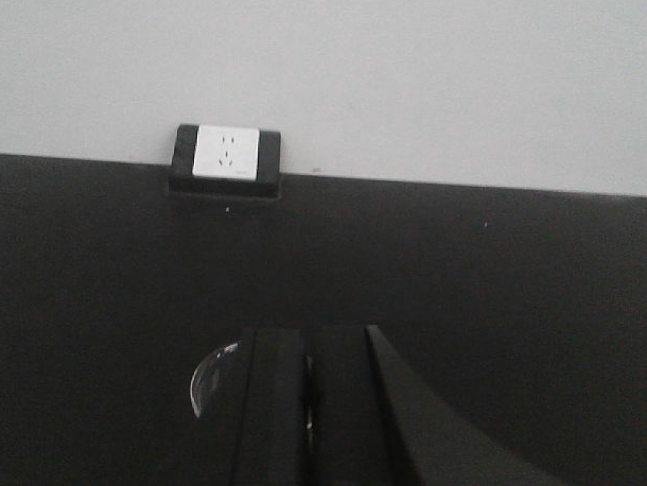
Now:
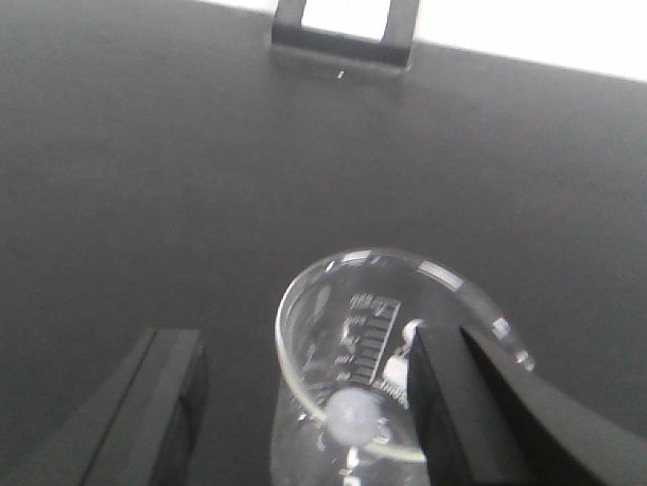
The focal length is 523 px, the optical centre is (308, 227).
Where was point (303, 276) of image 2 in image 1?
[204, 362]
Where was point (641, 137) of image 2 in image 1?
[448, 227]
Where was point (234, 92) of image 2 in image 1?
[145, 236]
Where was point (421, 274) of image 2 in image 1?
hidden
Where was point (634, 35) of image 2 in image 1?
[436, 154]
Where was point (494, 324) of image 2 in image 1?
hidden
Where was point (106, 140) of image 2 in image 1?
[47, 291]
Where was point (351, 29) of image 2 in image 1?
[231, 174]
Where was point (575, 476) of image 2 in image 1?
on the gripper
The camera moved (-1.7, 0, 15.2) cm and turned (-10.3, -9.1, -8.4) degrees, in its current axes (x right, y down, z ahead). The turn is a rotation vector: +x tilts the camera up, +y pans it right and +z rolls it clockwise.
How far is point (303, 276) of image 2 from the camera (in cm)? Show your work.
Same point in image 1: (204, 362)
Lens distortion: small
Corrected for the turn = (204, 362) rotated by (10.3, 9.1, 8.4) degrees = (279, 254)
Disparity in x = 279 − 303 = -24 px
Pixels from centre = 279 − 308 = -29 px
Depth = (focal length × move right − pixels from centre × move ahead) / disparity = (523 × (-1.7) − (-29) × 15.2) / (-24) = (-889.1 − (-440.8)) / (-24) = -448.3 / (-24) = 18.7 cm
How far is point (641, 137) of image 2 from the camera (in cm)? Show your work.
Same point in image 1: (448, 227)
Lens distortion: small
Corrected for the turn = (448, 227) rotated by (10.3, 9.1, 8.4) degrees = (550, 158)
Disparity in x = 550 − 641 = -91 px
Pixels from centre = 550 − 308 = 242 px
Depth = (focal length × move right − pixels from centre × move ahead) / disparity = (523 × (-1.7) − 242 × 15.2) / (-91) = (-889.1 − 3678.4) / (-91) = -4567.5 / (-91) = 50.2 cm
